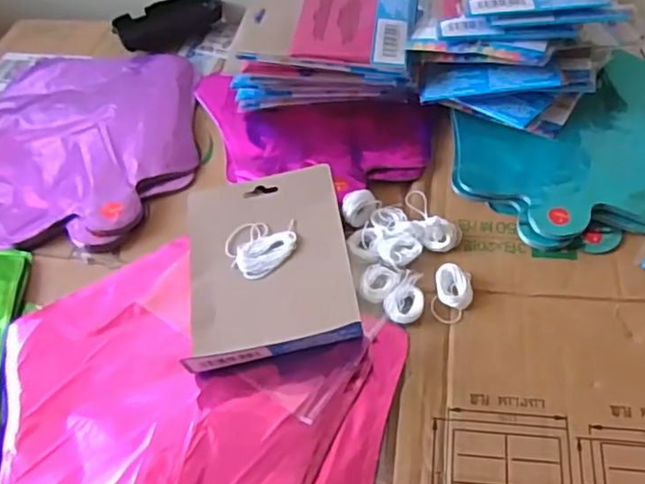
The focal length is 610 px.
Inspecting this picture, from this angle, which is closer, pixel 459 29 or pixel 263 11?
pixel 459 29

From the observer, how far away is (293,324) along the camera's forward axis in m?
0.43

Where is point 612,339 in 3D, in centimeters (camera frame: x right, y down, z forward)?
(19.7, 6.6, 39.8)

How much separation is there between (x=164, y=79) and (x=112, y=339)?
289mm

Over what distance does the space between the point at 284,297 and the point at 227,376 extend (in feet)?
0.21

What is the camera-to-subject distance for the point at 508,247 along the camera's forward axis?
0.45m

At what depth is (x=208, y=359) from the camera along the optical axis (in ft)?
1.31

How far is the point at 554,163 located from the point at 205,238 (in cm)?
28.1

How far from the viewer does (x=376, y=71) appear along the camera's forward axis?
51.0cm

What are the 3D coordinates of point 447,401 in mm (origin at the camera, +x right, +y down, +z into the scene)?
(81, 101, 391)

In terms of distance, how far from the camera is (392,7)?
1.762ft

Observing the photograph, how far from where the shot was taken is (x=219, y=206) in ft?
1.61

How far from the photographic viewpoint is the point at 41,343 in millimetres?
453

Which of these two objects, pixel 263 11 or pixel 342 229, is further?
pixel 263 11

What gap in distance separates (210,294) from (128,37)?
354mm

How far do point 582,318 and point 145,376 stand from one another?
29.6 cm

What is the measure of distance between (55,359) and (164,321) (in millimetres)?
75

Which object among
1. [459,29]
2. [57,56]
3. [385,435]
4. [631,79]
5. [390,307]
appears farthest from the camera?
[57,56]

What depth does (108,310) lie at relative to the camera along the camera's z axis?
1.511 ft

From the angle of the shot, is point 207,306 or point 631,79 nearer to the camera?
point 207,306

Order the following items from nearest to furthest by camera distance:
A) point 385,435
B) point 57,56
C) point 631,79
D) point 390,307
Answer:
point 385,435
point 390,307
point 631,79
point 57,56

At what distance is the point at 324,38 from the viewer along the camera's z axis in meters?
0.52

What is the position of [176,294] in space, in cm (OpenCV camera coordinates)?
(-10.3, 3.6, 45.7)
